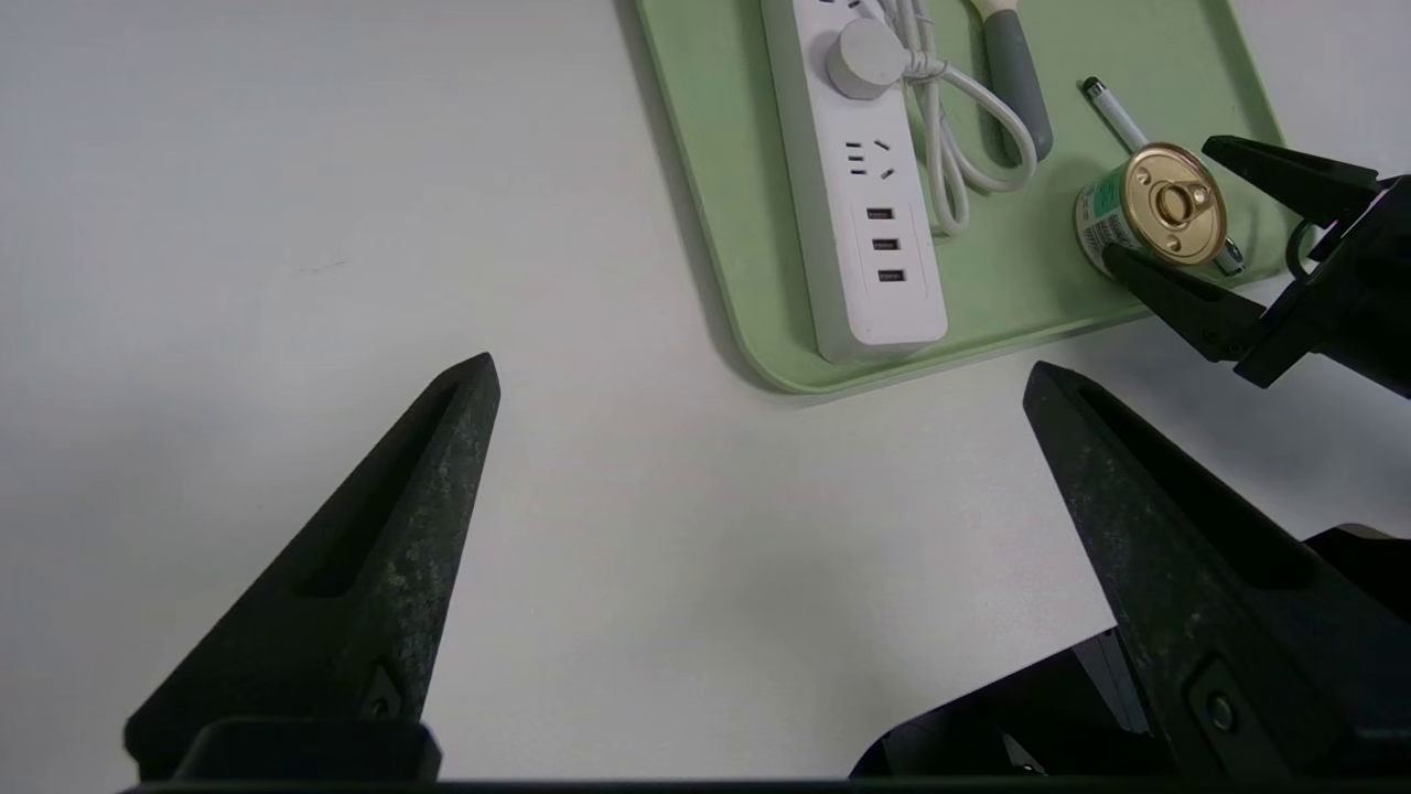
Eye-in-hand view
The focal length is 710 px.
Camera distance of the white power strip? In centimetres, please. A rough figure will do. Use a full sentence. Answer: The depth of the white power strip is 30 cm.
